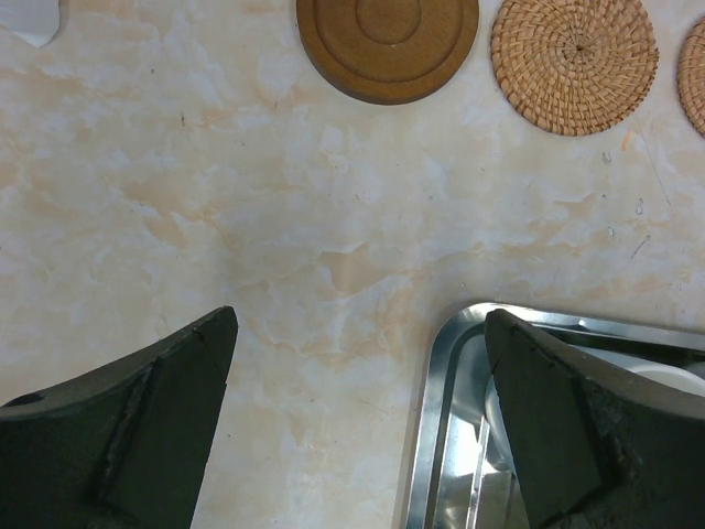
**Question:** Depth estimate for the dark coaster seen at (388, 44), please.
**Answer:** about 25.6 cm

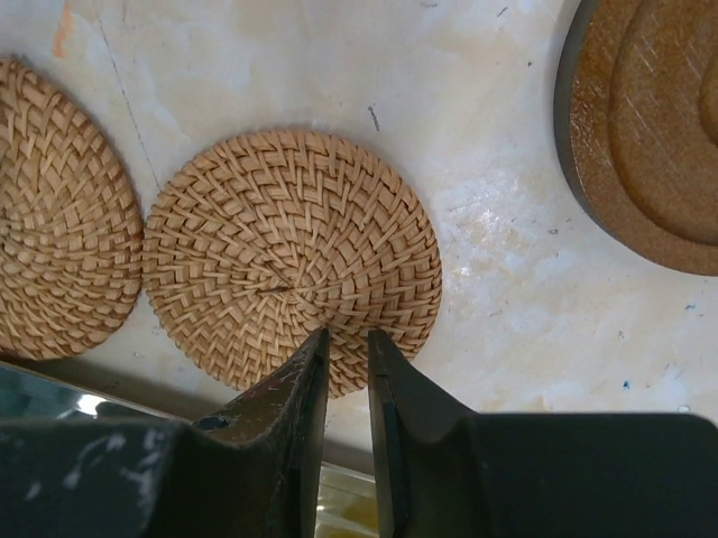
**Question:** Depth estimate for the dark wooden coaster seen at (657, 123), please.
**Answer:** about 11.6 cm

